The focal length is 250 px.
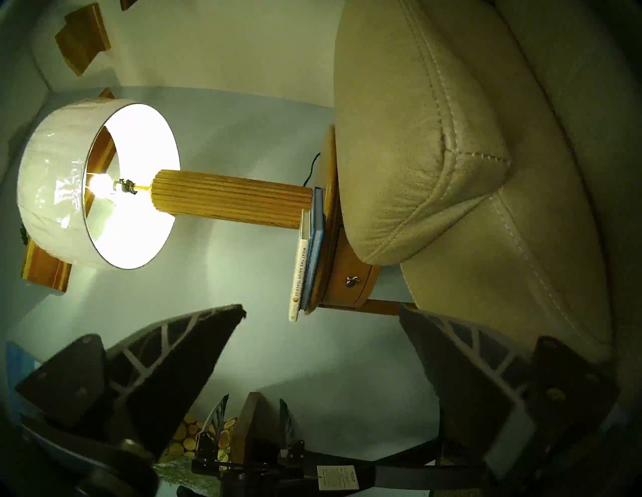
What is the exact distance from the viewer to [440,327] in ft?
0.265

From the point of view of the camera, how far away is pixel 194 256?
935 mm

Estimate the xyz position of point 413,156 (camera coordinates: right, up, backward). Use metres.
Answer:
(0.052, 0.047, -0.127)

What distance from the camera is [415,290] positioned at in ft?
0.718

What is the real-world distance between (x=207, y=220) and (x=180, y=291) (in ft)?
0.996

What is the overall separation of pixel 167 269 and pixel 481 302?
3.361ft

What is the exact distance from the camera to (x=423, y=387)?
0.899m

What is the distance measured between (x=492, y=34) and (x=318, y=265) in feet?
1.220

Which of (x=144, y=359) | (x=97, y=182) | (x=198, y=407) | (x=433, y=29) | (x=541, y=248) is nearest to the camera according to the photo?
(x=144, y=359)

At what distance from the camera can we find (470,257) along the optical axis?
0.496ft

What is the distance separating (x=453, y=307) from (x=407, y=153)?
12.2 centimetres

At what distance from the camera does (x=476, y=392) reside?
0.198ft

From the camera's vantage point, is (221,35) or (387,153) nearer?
(387,153)

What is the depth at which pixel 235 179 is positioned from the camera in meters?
0.628

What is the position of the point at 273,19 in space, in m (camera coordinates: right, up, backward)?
(-0.178, 0.917, -0.858)

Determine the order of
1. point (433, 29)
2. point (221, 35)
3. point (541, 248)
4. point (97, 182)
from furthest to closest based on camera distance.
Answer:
1. point (221, 35)
2. point (97, 182)
3. point (433, 29)
4. point (541, 248)

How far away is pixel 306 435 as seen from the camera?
0.783 meters

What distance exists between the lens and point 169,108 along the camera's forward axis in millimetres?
1157

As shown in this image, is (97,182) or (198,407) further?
(198,407)

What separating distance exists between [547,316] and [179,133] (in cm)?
140.2

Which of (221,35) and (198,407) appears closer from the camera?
(198,407)

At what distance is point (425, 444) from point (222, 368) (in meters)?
0.780

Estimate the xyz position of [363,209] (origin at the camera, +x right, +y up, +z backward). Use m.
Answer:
(0.037, 0.028, -0.196)
